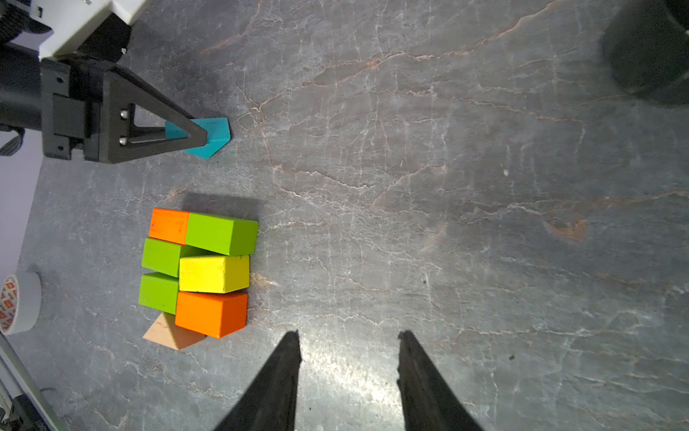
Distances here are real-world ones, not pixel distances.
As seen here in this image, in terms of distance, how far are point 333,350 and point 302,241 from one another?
88mm

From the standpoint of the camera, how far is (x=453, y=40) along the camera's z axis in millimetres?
181

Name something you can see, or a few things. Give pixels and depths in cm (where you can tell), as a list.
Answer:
- tape roll (18,303)
- pale tan triangle (167,335): 23.4 cm
- table (447,186): 17.5 cm

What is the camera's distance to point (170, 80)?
1.043ft

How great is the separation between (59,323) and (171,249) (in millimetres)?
324

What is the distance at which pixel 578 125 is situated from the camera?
0.148m

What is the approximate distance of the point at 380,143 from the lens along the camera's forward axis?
0.197 m

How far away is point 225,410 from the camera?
237 mm

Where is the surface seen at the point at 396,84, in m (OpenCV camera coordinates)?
(0.042, -0.100, 0.196)

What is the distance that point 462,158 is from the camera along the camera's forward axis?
0.566 ft

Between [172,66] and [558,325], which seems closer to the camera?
[558,325]

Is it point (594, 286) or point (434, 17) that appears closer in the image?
point (594, 286)

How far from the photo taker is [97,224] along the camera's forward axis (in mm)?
359

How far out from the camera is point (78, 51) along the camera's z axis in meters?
0.172

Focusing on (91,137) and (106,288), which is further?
(106,288)

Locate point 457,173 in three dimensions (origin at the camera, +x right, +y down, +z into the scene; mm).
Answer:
(82, -29, 173)

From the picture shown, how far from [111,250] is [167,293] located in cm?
18.2

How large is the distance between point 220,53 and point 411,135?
25.3 cm
